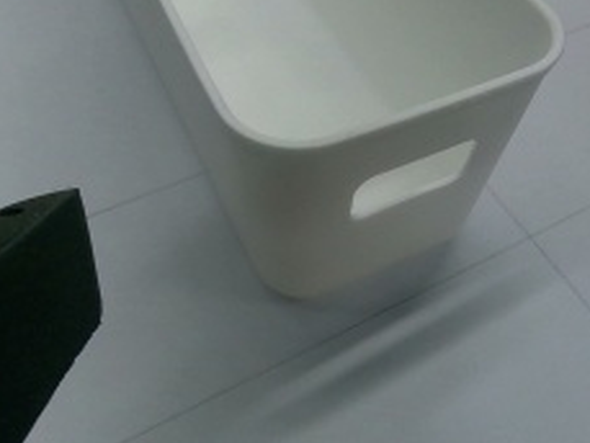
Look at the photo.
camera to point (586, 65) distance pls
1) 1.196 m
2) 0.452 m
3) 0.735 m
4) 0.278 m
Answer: 4)
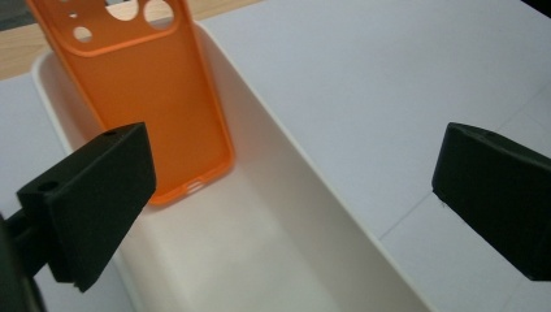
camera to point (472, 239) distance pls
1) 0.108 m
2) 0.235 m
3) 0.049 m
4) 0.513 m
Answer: 2)
